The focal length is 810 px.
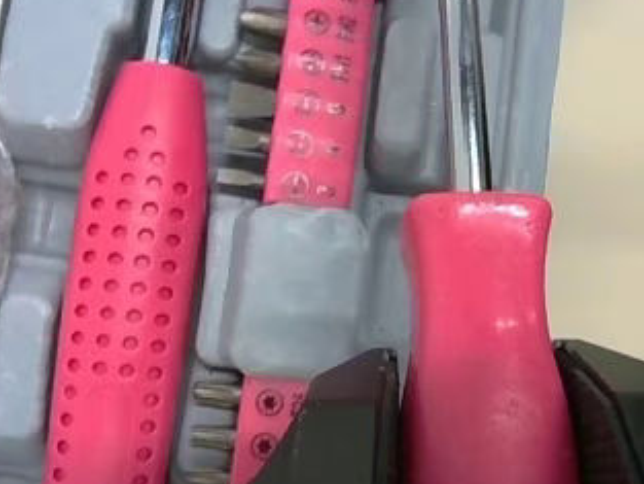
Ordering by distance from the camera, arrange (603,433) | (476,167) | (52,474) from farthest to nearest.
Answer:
(52,474), (476,167), (603,433)

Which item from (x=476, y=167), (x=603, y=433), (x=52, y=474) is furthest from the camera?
(x=52, y=474)

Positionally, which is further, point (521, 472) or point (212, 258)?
point (212, 258)

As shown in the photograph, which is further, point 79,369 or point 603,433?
point 79,369

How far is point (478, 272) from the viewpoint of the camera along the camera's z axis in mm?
86

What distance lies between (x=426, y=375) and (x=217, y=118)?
0.09 metres

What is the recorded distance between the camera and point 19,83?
0.15m

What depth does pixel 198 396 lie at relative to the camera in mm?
147

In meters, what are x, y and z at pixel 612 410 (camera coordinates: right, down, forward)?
(0.027, 0.016, 0.072)

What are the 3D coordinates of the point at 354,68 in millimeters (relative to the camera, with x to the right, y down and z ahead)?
(6, -31, 151)

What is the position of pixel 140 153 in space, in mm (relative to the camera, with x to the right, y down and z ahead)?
(-31, -15, 146)

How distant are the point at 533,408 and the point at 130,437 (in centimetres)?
8.4

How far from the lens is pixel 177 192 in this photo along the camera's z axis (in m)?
0.15

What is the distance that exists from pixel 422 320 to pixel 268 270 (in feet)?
0.20

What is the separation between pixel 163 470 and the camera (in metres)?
0.14

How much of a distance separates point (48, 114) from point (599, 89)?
108 mm

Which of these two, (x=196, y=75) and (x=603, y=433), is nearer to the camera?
(x=603, y=433)

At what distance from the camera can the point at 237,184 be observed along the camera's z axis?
0.495 ft

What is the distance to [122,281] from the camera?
143mm

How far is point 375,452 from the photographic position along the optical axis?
0.07 metres

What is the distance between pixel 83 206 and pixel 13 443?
0.04 meters

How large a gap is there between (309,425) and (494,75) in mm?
97

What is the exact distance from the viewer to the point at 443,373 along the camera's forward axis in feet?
0.27
